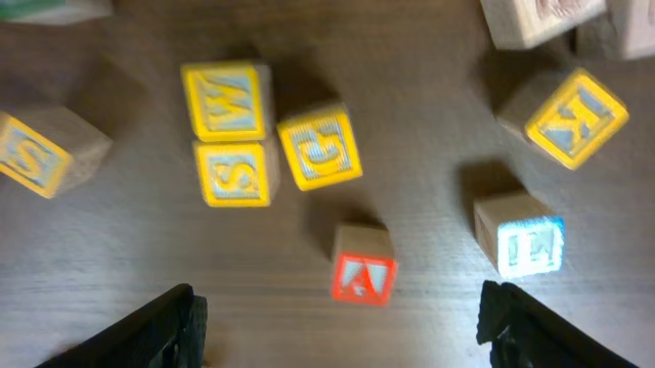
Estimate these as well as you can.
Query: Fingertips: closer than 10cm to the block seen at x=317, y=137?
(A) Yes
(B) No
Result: A
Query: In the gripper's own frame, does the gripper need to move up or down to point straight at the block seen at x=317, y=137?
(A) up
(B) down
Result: A
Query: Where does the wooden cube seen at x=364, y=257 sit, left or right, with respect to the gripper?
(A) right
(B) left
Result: A
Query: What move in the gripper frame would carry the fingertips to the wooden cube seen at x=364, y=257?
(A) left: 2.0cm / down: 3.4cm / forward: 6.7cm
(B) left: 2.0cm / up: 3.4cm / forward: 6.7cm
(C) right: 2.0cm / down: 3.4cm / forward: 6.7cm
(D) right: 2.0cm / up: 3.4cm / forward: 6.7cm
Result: C
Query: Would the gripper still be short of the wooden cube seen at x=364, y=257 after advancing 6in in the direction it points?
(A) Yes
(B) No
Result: B
